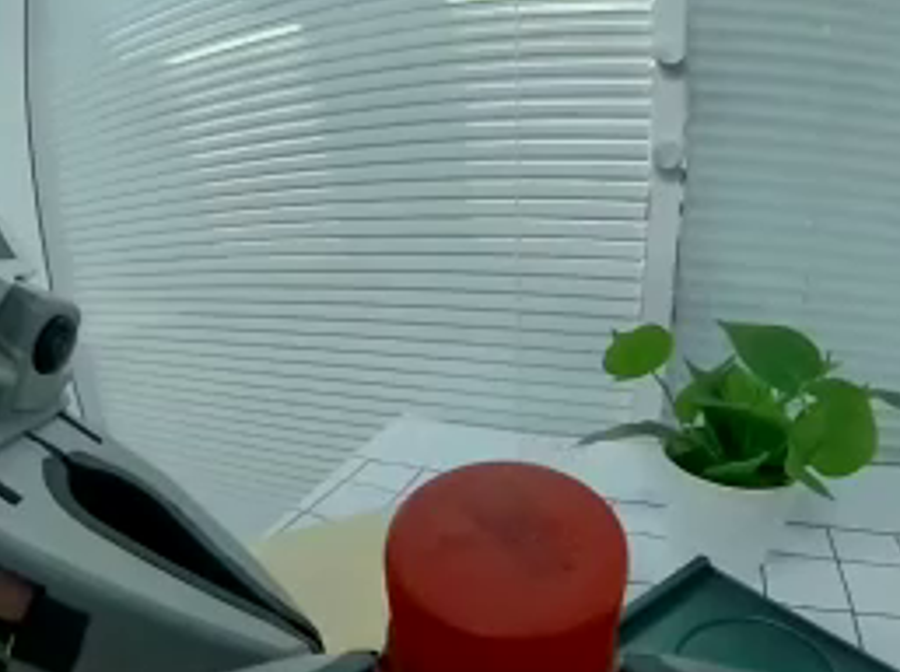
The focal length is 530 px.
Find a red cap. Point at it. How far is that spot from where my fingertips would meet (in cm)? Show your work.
Where the fingertips would meet: pixel (465, 651), depth ≈ 10.7 cm
Red cap: pixel (506, 561), depth ≈ 7.6 cm
Forward = object depth - fingertip depth = 7.6 - 10.7 = -3.1 cm
Right of the fingertips ≈ 0.8 cm
Down from the fingertips ≈ -3.0 cm
Total distance = √(forward² + right² + down²) = √((-3.1)² + 0.8² + (-3.0)²) = 4.4 cm
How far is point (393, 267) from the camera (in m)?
0.656
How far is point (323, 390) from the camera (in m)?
0.756
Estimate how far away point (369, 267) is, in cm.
66.5
